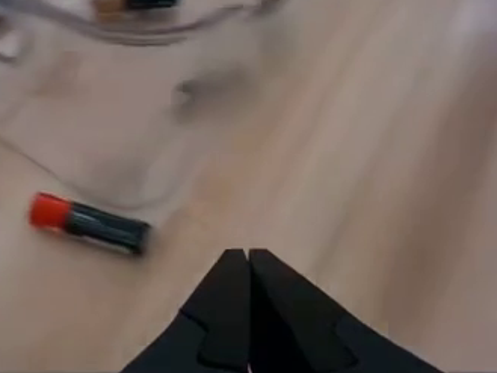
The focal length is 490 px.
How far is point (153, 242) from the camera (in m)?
0.208
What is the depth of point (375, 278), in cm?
21.2
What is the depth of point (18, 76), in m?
0.248
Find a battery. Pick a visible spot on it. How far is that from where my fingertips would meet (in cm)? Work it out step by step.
Where the fingertips would meet: at (243, 272), depth ≈ 11.0 cm
Battery: at (59, 213), depth ≈ 19.9 cm
Ahead = object depth − fingertip depth = 19.9 − 11.0 = 8.9 cm
Right of the fingertips ≈ -6.6 cm
Down from the fingertips ≈ -0.8 cm
Total distance = √(ahead² + right² + down²) = √(8.9² + (-6.6)² + (-0.8)²) = 11.1 cm
